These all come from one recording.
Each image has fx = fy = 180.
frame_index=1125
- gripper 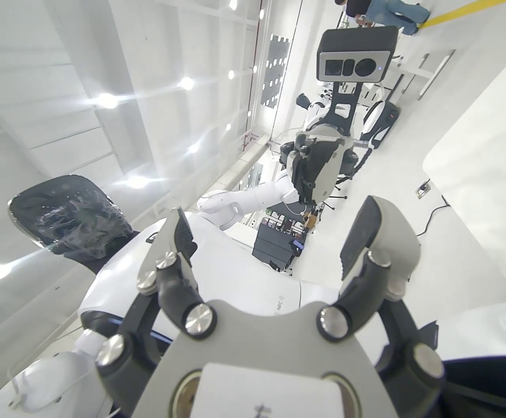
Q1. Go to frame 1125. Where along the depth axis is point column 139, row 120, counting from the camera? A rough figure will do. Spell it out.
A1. four hundred twenty-two centimetres

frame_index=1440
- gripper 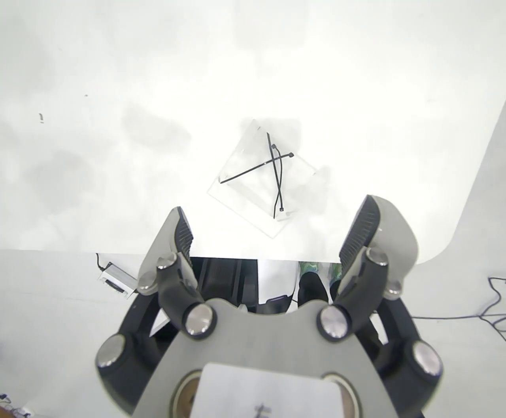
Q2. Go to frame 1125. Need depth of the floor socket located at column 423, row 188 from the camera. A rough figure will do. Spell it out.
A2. one hundred forty-eight centimetres

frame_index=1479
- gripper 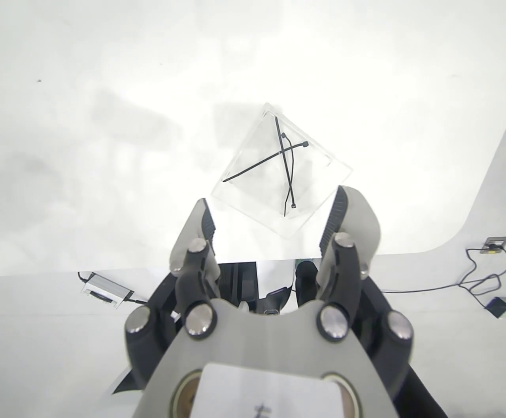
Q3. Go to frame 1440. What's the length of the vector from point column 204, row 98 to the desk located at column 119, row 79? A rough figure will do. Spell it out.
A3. ten centimetres

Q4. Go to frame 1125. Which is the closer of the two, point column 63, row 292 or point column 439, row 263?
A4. point column 439, row 263

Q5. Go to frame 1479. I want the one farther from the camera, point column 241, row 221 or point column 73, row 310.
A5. point column 73, row 310

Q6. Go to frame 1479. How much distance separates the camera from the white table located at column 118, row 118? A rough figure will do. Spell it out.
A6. eighteen centimetres

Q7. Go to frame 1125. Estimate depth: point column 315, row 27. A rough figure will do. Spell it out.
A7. five hundred seventy-three centimetres

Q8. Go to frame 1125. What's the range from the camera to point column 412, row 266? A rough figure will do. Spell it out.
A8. seven centimetres

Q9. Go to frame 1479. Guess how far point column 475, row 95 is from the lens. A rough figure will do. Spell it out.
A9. sixteen centimetres

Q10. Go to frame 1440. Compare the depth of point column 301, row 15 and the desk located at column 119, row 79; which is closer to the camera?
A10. point column 301, row 15

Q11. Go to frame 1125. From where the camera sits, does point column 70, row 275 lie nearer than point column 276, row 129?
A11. yes

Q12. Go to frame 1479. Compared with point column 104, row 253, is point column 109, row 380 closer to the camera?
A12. no

